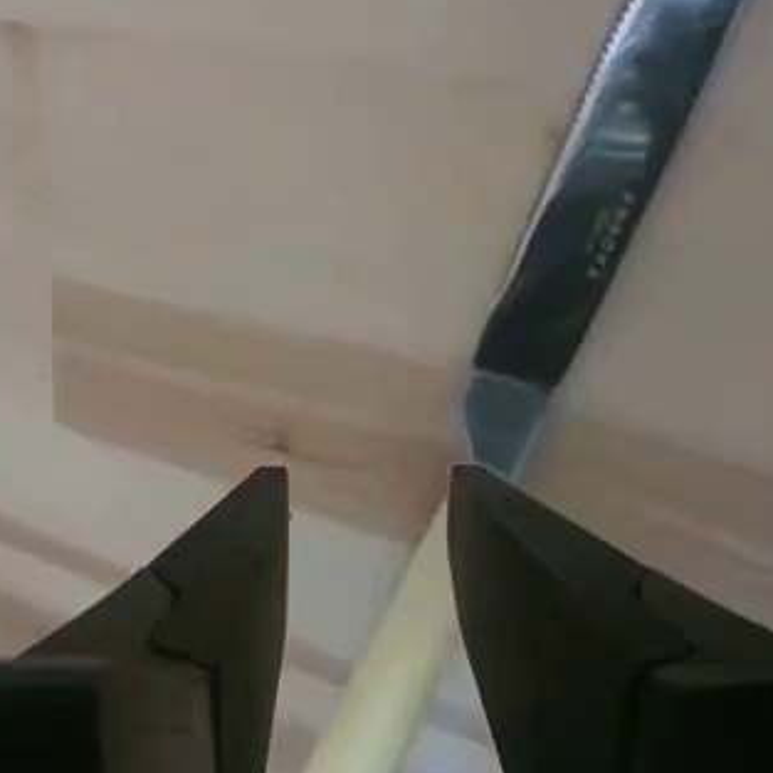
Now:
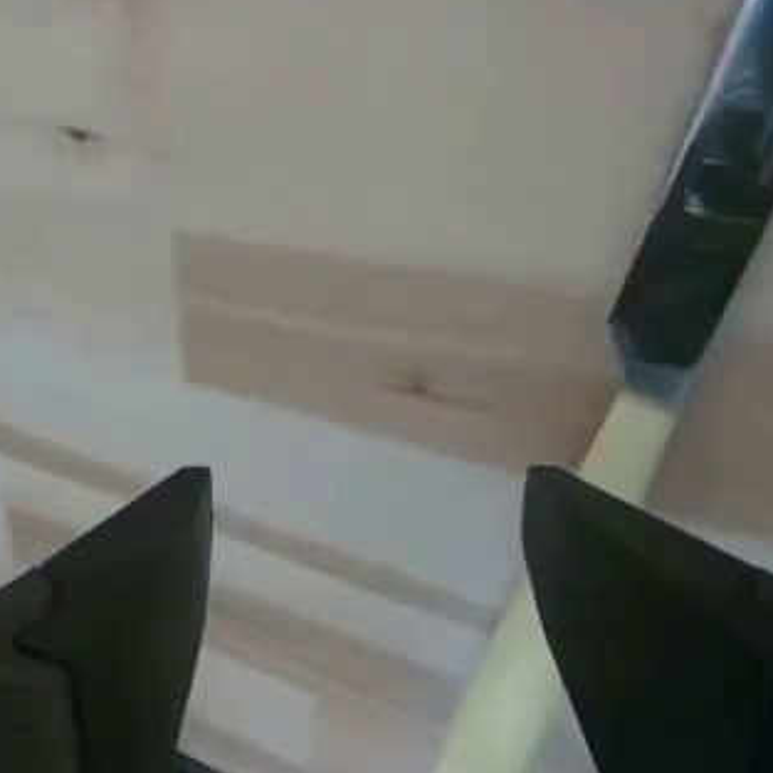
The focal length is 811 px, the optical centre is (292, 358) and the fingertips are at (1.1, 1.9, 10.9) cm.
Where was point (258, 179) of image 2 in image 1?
[133, 231]
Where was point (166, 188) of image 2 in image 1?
[44, 233]
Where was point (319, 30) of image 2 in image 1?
[198, 96]
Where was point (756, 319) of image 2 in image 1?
[589, 394]
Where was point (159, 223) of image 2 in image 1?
[35, 266]
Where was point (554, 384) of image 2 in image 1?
[403, 450]
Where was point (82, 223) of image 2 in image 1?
out of view
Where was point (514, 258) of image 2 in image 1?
[370, 329]
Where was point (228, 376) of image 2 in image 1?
[97, 421]
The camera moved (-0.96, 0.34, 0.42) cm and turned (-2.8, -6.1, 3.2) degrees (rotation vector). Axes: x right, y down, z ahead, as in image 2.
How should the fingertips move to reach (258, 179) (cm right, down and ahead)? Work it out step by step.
In image 1: (133, 231)
Lens distortion: small
With the camera's turn undone = (133, 231) rotated by (2.8, 6.1, -3.2) degrees = (212, 199)
Disparity in x = 212 - 258 = -46 px
Pixels from centre = 212 - 292 = -80 px
Depth = (focal length * move right - pixels from centre * move ahead) / disparity = (811 * (-0.96) - (-80) * 0.42) / (-46) = (-778.56 - (-33.6)) / (-46) = -744.96 / (-46) = 16.2 cm
Right of the camera = (x - centre x) * depth / focal length = (258 - 292) * 16.2 / 811 = -0.7 cm
Down from the camera = (y - centre y) * depth / focal length = (179 - 358) * 16.2 / 811 = -3.6 cm
Offset = (right, down, depth) - fingertips = (-0.7, -3.6, 16.2) - (1.1, 1.9, 10.9) = (-1.8, -5.5, 5.3) cm
Between the fingers? no
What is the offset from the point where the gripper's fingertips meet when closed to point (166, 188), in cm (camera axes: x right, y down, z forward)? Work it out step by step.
In image 1: (44, 233)
Lens distortion: small
With the camera's turn undone = (44, 233) rotated by (2.8, 6.1, -3.2) degrees = (127, 207)
Disparity in x = 127 - 166 = -39 px
Pixels from centre = 127 - 292 = -165 px
Depth = (focal length * move right - pixels from centre * move ahead) / disparity = (811 * (-0.96) - (-165) * 0.42) / (-39) = (-778.56 - (-69.3)) / (-39) = -709.26 / (-39) = 18.2 cm
Right of the camera = (x - centre x) * depth / focal length = (166 - 292) * 18.2 / 811 = -2.8 cm
Down from the camera = (y - centre y) * depth / focal length = (188 - 358) * 18.2 / 811 = -3.8 cm
Offset = (right, down, depth) - fingertips = (-2.8, -3.8, 18.2) - (1.1, 1.9, 10.9) = (-3.9, -5.7, 7.3) cm
Between the fingers? no
